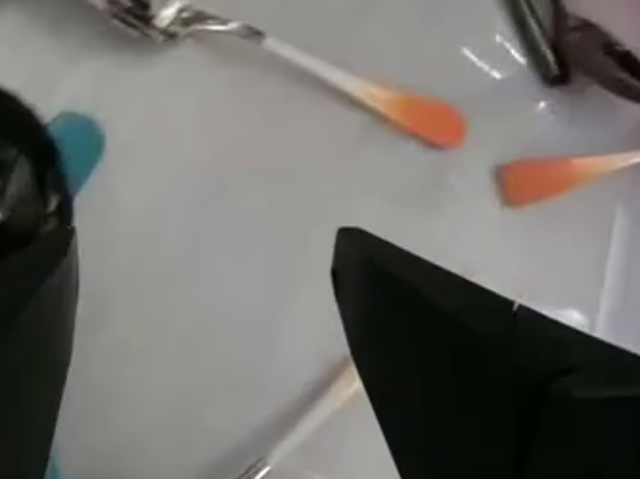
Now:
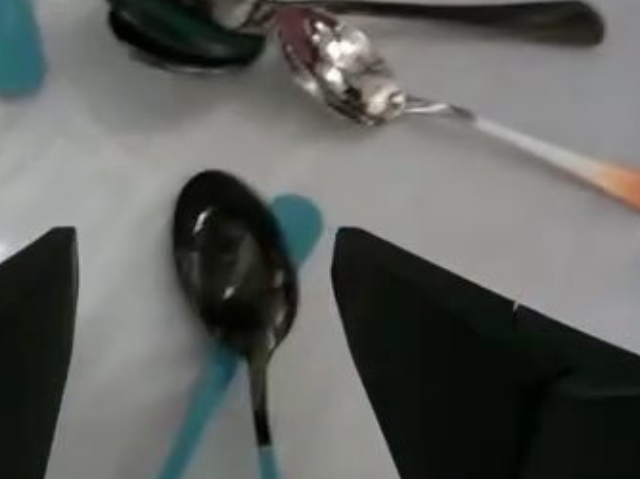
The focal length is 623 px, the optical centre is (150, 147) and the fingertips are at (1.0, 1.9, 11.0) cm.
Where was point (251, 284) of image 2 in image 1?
[25, 211]
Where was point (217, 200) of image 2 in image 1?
out of view
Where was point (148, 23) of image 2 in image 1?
out of view
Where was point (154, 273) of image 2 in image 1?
out of view
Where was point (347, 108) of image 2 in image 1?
[133, 20]
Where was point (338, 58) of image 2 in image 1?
out of view
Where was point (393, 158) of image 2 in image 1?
[182, 75]
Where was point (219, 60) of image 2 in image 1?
out of view
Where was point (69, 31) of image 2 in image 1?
out of view
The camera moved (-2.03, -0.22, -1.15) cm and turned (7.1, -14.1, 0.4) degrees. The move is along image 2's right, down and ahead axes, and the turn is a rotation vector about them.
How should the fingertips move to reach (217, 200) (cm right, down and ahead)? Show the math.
In image 1: out of view, so can't triangulate
Depth ≈ 16.8 cm
Right of the camera = (x − centre x) × depth ÷ focal length = (217 − 150) × 16.8 ÷ 623 = 1.8 cm
Down from the camera = (y − centre y) × depth ÷ focal length = (200 − 147) × 16.8 ÷ 623 = 1.4 cm
Offset = (right, down, depth) − fingertips = (1.8, 1.4, 16.8) − (1.0, 1.9, 11.0) = (0.8, -0.5, 5.8) cm
Would closing now pinch that exact spot? no
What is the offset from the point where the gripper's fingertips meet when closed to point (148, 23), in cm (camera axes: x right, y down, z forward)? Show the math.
In image 1: out of view, so can't triangulate
Depth ≈ 16.1 cm
Right of the camera = (x − centre x) × depth ÷ focal length = (148 − 150) × 16.1 ÷ 623 = -0.1 cm
Down from the camera = (y − centre y) × depth ÷ focal length = (23 − 147) × 16.1 ÷ 623 = -3.2 cm
Offset = (right, down, depth) − fingertips = (-0.1, -3.2, 16.1) − (1.0, 1.9, 11.0) = (-1.1, -5.1, 5.1) cm
Would closing now pinch that exact spot? no
